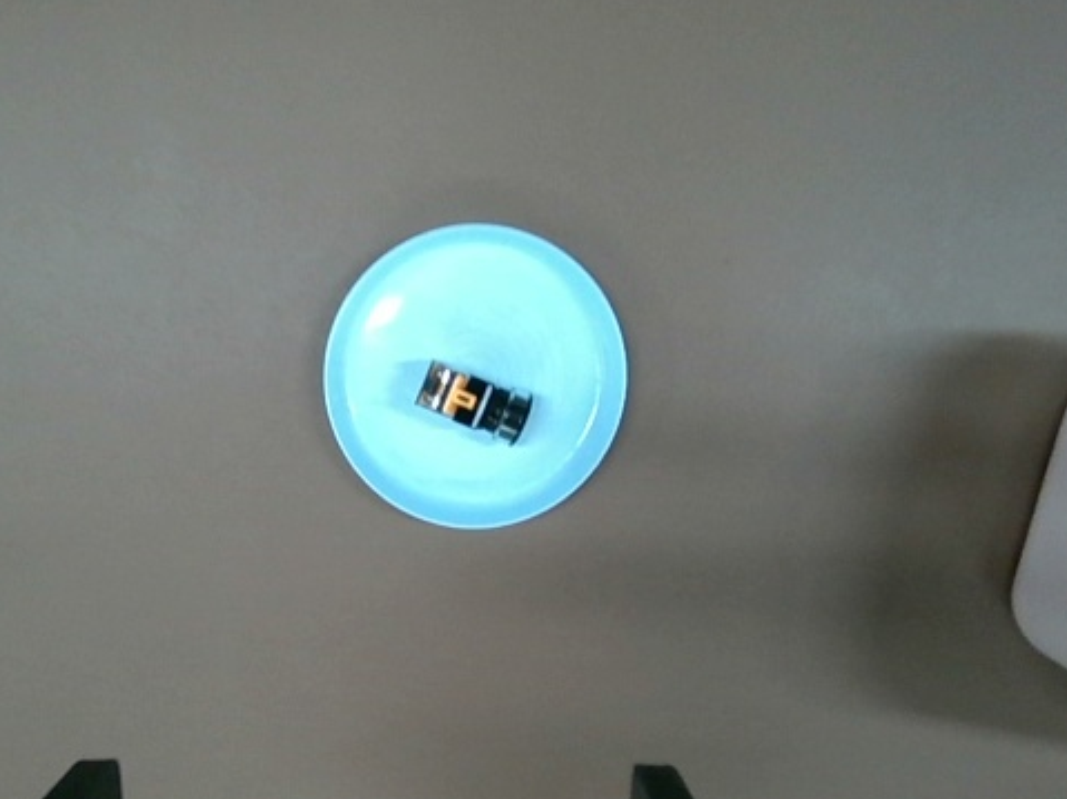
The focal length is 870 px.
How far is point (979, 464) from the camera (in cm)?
54.6
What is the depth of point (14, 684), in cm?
59.0
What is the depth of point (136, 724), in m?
0.592
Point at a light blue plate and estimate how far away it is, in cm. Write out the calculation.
Pixel: (484, 299)
Endpoints: (475, 225), (475, 528)
Apparent size = 528 - 225 = 303 px
Actual size ≈ 18.6 cm
Depth = focal length × actual size / apparent size = 870 × 18.6 / 303 = 53.4 cm
